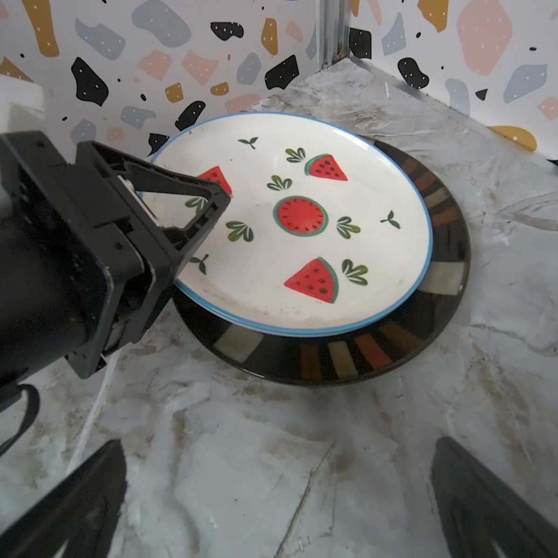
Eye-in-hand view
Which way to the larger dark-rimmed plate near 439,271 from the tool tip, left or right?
right
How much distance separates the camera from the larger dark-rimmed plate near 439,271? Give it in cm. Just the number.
21.3
